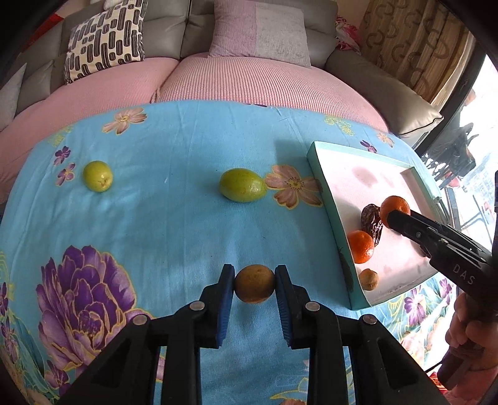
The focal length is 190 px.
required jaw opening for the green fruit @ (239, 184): 0.036 m
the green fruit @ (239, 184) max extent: 0.051 m
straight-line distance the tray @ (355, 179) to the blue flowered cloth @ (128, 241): 0.328 m
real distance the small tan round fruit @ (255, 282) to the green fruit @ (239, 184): 0.115 m
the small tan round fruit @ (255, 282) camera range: 0.108 m
